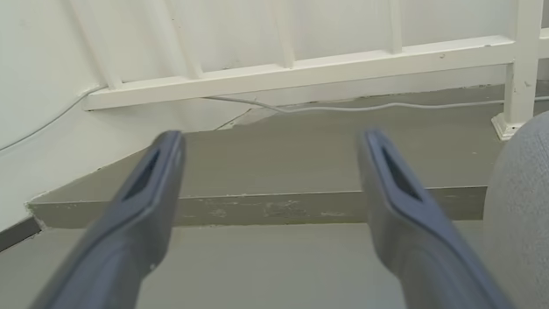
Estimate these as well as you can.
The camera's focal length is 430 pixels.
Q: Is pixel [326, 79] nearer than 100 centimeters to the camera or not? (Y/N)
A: Y
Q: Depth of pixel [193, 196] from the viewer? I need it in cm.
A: 84.4 centimeters
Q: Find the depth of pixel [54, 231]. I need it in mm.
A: 965 millimeters
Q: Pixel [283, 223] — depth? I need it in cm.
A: 83.5 centimeters
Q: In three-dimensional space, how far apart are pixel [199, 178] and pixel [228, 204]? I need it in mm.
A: 101 millimeters
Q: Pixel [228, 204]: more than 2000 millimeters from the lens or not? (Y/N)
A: N
